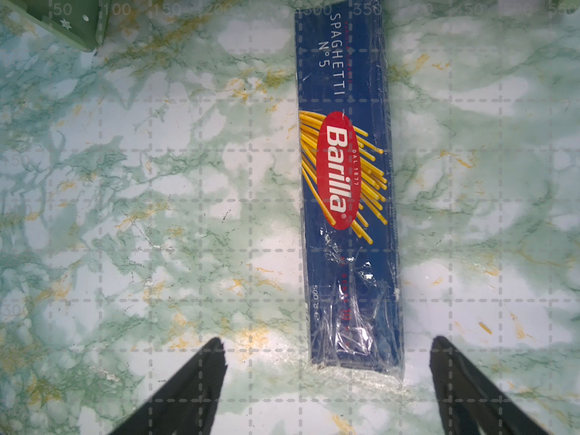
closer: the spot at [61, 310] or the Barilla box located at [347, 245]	Barilla box located at [347, 245]
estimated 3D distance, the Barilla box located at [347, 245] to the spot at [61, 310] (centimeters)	36
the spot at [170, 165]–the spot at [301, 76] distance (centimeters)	17
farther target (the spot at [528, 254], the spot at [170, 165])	spot at [170, 165]
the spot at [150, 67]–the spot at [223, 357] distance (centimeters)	33
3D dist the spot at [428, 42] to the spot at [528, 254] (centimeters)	18
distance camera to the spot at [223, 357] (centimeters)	10
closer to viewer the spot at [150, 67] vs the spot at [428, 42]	spot at [428, 42]
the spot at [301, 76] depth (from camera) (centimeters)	19
